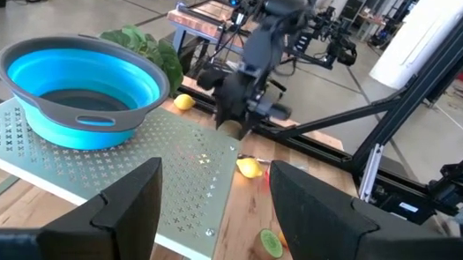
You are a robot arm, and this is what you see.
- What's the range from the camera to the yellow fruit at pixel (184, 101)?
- From the lens, the yellow fruit at pixel (184, 101) is about 77.9 cm away.
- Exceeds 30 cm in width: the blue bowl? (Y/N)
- N
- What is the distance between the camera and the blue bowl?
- The blue bowl lies at roughly 43.0 cm from the camera.
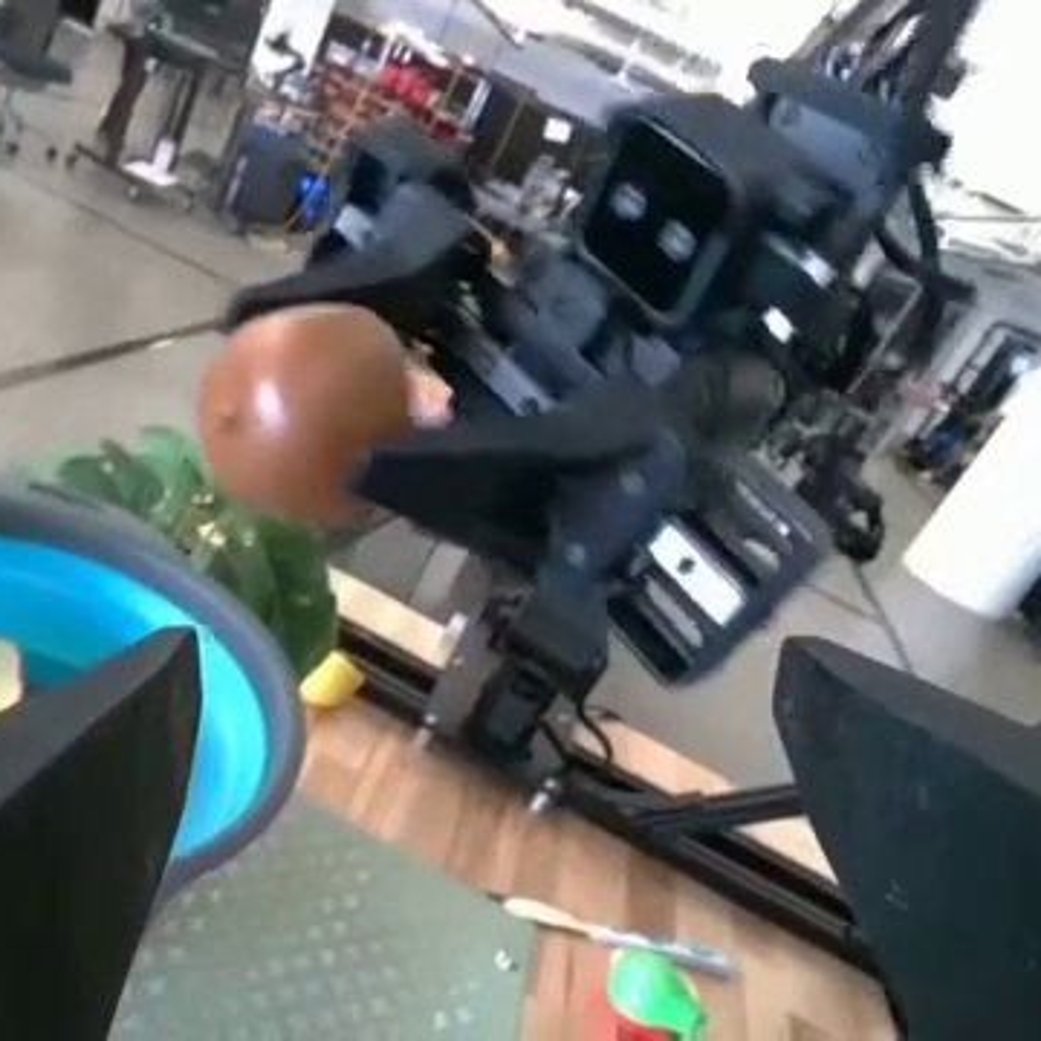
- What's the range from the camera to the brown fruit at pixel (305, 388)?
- From the lens, the brown fruit at pixel (305, 388) is about 19.8 cm away.
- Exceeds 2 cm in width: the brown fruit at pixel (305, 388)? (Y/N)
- Y
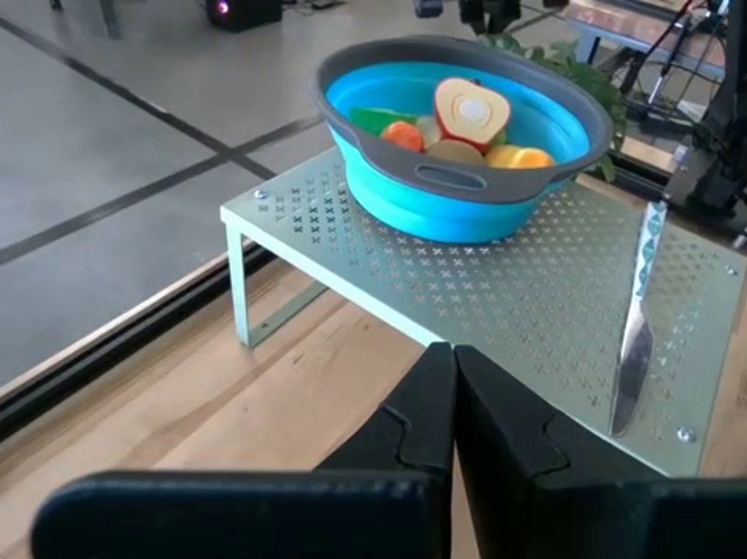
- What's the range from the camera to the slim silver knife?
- From the lens, the slim silver knife is about 30.2 cm away.
